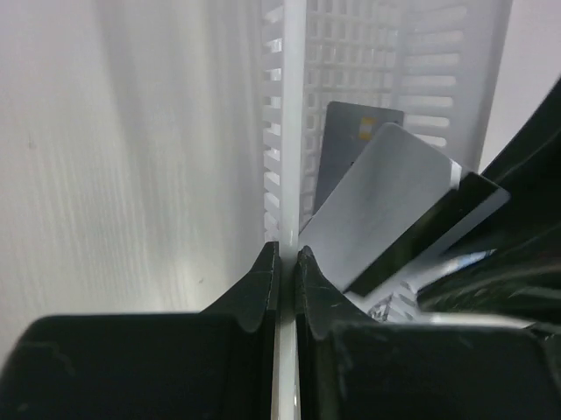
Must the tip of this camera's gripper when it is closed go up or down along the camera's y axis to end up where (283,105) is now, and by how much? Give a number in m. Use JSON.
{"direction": "up", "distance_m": 0.052}

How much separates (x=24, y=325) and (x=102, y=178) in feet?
0.297

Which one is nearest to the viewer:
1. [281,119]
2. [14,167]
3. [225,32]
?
[281,119]

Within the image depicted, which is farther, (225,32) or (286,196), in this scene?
(225,32)

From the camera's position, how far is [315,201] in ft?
0.557

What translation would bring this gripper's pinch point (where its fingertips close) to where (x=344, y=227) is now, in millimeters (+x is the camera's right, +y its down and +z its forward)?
(27, -11, 16)

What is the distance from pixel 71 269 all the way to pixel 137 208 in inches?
1.89

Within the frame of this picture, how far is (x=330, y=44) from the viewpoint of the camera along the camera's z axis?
0.170 m

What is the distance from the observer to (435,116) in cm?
19.5

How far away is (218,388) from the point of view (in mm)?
32

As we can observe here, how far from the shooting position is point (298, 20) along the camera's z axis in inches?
3.93

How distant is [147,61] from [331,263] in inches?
5.73

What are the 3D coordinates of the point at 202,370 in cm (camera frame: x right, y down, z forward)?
(-0.8, 1.5, 3.1)

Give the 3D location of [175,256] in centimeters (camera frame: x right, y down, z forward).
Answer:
(-6.7, 2.8, 20.8)

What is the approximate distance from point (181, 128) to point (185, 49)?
43 millimetres

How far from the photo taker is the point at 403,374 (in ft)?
0.099

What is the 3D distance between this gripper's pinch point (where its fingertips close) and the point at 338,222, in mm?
33

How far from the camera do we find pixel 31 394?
0.098 ft

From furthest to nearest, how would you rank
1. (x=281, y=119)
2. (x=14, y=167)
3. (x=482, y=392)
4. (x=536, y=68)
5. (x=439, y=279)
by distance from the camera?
(x=536, y=68)
(x=14, y=167)
(x=439, y=279)
(x=281, y=119)
(x=482, y=392)

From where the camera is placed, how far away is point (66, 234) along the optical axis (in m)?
0.184

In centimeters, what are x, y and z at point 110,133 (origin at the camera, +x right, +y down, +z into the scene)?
(-9.4, -4.2, 18.3)

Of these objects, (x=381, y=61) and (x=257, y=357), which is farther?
(x=381, y=61)

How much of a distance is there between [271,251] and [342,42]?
116 millimetres

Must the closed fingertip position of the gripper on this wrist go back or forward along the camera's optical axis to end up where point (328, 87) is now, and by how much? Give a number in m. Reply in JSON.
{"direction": "forward", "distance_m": 0.021}

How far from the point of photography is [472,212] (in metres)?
0.128

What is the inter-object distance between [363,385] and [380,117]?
0.160m

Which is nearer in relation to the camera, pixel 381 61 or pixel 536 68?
pixel 381 61
